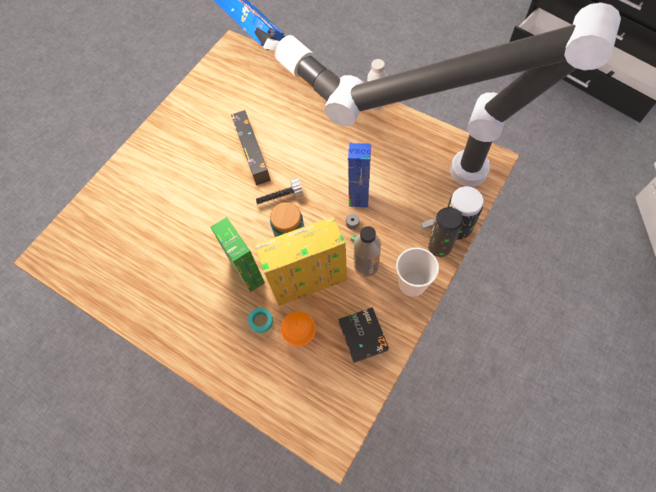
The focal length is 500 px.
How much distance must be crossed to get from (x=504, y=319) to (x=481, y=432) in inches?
15.68

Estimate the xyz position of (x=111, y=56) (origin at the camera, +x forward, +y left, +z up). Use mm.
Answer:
(2417, 1047, 917)

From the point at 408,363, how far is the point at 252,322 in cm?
85.5

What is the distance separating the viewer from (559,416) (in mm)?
1632

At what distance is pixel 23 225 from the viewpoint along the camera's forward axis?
6.686 feet

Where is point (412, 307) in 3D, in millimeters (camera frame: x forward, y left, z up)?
(1049, -176, -128)

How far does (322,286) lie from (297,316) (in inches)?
3.93

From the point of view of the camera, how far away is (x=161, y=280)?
1.103m

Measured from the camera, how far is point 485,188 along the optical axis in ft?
3.810

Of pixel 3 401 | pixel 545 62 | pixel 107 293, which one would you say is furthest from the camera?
pixel 3 401

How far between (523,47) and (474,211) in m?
0.321

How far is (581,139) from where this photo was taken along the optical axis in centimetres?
208.0

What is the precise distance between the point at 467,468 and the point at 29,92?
8.036 ft

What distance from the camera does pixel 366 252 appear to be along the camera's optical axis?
3.204ft

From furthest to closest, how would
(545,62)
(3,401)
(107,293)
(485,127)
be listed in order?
(3,401) → (107,293) → (485,127) → (545,62)

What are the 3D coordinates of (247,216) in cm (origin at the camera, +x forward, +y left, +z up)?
(116.1, 18.7, 6.9)

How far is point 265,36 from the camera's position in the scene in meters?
0.991

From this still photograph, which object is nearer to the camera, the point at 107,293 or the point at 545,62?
the point at 545,62

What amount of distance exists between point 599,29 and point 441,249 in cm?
48.5

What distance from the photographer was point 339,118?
0.978 m

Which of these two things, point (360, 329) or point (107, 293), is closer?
point (360, 329)

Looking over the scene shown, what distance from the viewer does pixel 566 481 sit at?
1.551 meters
